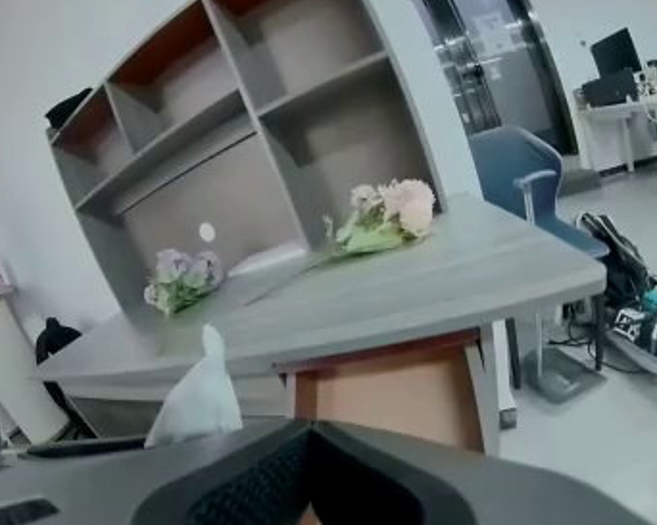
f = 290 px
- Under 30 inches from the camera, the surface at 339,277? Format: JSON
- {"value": true}
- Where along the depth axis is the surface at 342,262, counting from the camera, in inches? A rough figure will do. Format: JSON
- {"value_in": 16}
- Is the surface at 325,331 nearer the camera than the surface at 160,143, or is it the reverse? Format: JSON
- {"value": "surface at 325,331"}
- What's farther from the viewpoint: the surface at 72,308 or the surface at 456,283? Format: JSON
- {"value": "surface at 72,308"}
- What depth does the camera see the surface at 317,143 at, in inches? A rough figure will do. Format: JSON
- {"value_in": 24}
